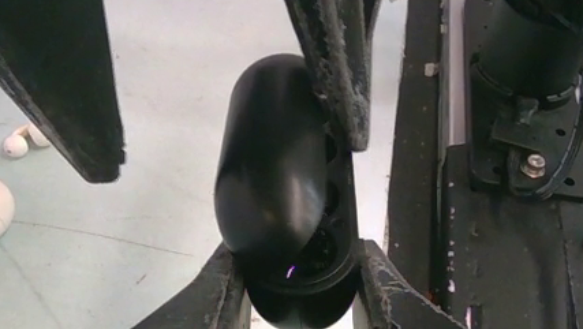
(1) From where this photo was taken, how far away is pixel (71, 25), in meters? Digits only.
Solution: 0.156
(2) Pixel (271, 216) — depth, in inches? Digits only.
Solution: 4.3
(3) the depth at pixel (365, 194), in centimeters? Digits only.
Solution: 32.6
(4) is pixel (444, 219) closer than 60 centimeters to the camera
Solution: yes
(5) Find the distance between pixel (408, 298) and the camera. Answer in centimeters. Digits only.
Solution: 10.1
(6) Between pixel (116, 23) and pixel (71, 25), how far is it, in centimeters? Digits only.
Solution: 28.5
